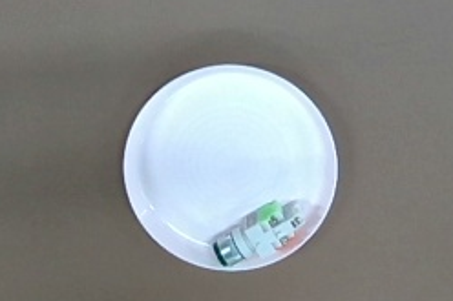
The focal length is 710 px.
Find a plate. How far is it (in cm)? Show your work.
Pixel: (229, 139)
Endpoints: (125, 168), (337, 168)
Size in pixels = 337 - 125 = 212 px
Real size ~ 18.5 cm
Depth = focal length * real size / size in pixels = 710 * 18.5 / 212 = 62.0 cm
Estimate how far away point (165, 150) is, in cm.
62.3
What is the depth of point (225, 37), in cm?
60.9
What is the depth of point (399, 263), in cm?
63.9
